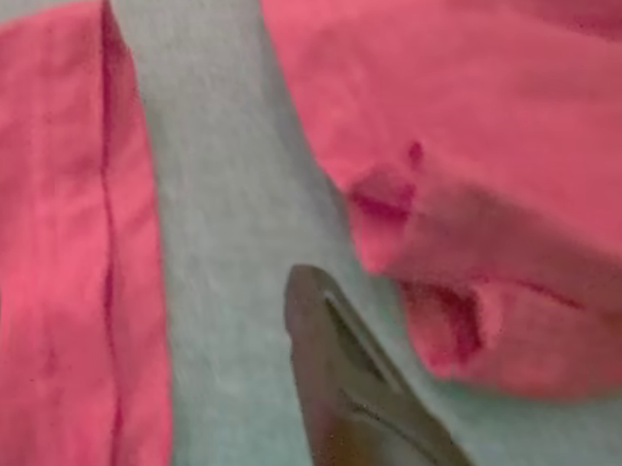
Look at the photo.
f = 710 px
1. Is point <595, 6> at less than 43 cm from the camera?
yes
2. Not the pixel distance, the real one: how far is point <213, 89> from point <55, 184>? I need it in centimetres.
6.0 cm
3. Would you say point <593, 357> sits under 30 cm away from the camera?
yes
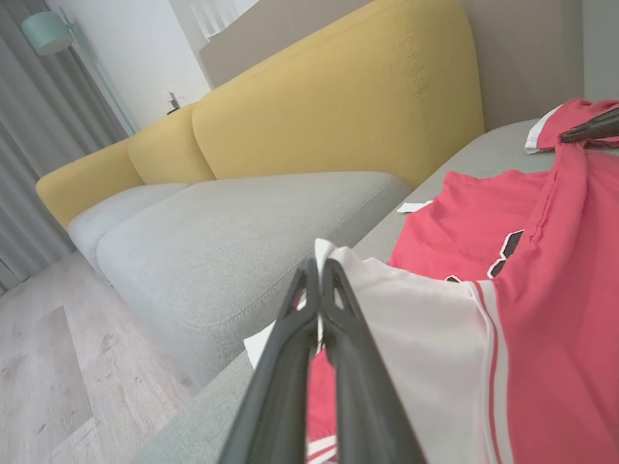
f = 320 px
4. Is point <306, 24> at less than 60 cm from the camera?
no
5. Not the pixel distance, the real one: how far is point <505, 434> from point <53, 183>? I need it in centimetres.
277.5 cm
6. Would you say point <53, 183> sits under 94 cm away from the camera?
no
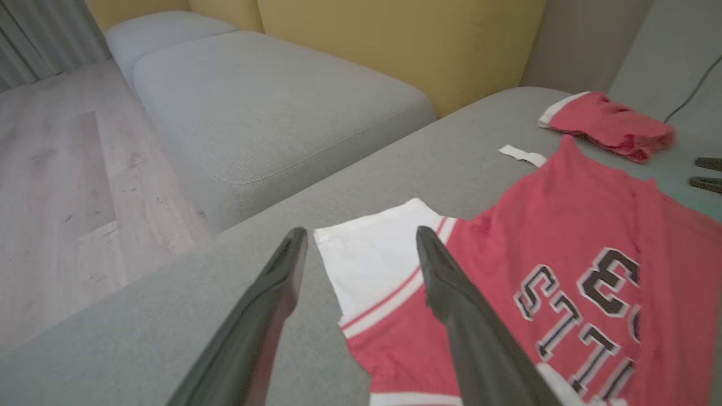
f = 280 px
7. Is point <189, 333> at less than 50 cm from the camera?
yes
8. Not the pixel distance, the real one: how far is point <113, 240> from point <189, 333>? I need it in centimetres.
86.8 cm
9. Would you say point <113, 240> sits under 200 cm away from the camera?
yes
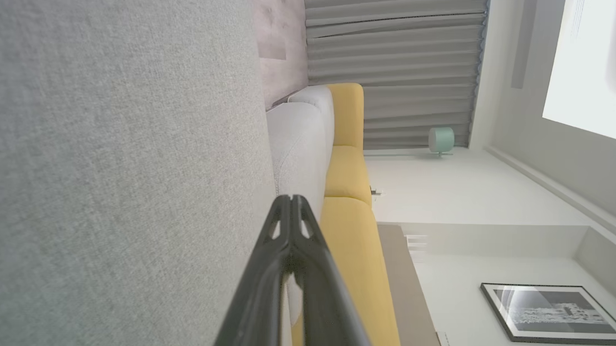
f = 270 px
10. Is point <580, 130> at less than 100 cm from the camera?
no
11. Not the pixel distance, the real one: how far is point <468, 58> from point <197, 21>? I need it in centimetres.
388.9 cm
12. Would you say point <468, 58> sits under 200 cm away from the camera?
no
